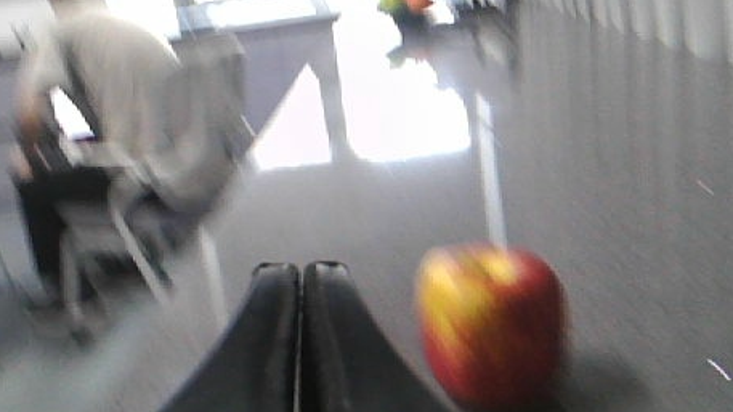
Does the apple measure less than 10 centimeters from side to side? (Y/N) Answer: Y
